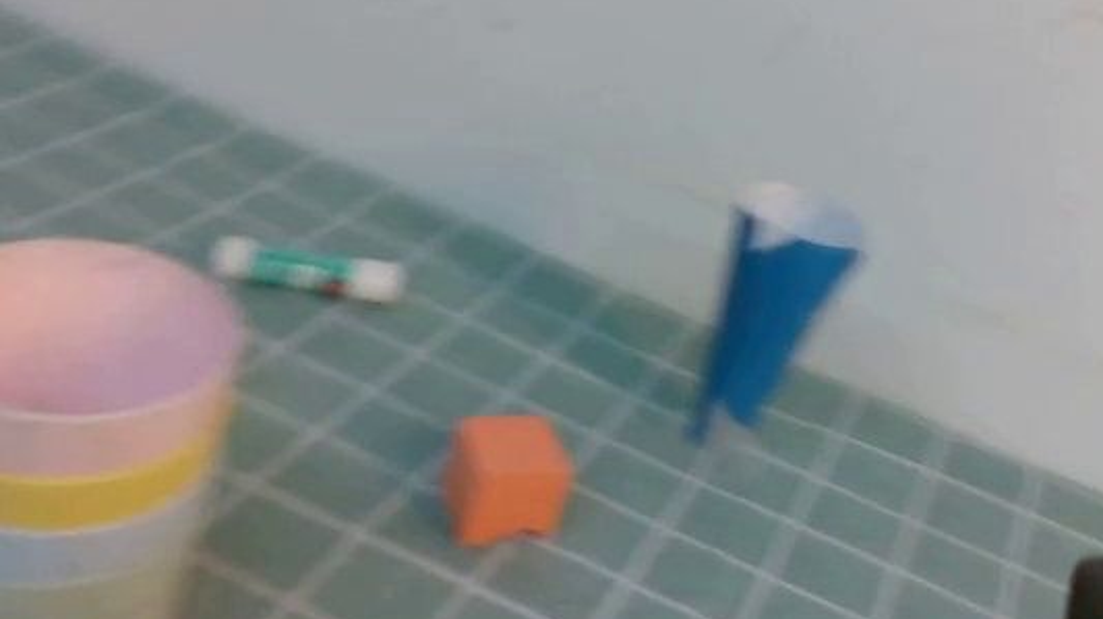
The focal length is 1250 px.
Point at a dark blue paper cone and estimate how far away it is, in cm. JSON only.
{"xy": [793, 241], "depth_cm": 50.6}
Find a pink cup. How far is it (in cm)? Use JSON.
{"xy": [121, 344], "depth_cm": 34.4}
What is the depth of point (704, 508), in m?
0.55
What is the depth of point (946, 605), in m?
0.54
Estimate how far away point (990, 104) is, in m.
0.59
